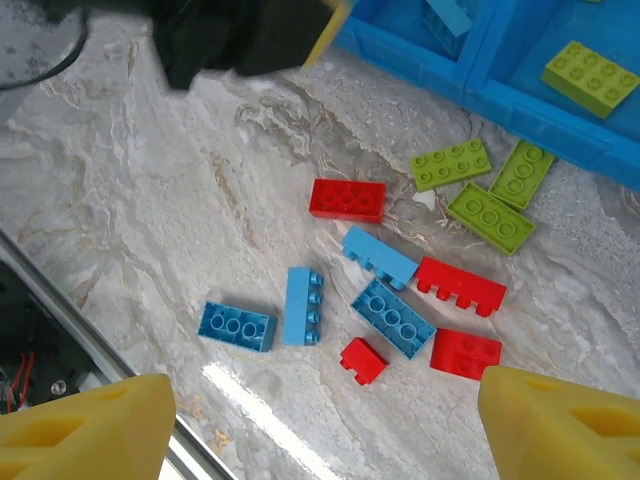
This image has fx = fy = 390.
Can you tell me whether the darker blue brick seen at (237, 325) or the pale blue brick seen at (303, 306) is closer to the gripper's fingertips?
the pale blue brick
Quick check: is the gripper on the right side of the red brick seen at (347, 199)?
nope
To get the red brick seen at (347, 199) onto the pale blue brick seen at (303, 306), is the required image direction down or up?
down
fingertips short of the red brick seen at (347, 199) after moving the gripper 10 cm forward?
yep
